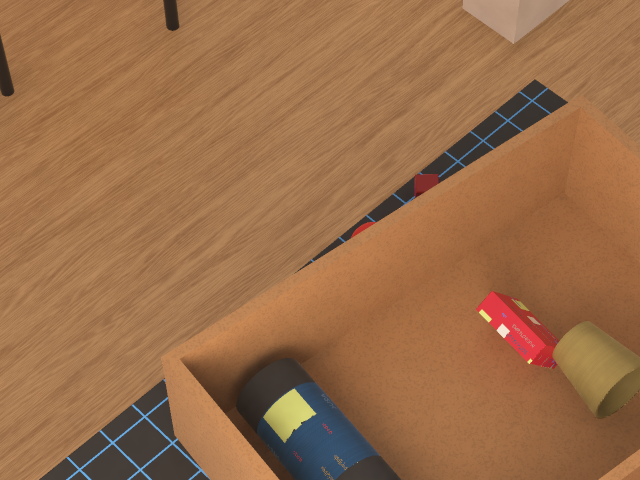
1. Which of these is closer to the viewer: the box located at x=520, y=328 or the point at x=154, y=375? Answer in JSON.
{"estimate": "box located at x=520, y=328"}
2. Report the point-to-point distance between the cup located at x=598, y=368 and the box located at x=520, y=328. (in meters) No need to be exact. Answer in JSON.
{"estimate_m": 0.1}
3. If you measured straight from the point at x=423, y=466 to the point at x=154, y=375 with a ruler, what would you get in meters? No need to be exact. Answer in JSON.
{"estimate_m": 1.2}
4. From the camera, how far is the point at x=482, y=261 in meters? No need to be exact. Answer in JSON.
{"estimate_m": 2.0}
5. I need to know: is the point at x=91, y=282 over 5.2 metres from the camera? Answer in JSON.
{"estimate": false}
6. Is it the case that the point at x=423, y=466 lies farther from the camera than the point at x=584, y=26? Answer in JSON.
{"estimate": false}
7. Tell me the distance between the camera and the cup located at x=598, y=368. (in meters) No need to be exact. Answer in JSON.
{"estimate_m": 1.8}
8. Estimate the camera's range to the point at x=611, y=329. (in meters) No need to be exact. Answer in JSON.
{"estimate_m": 1.9}
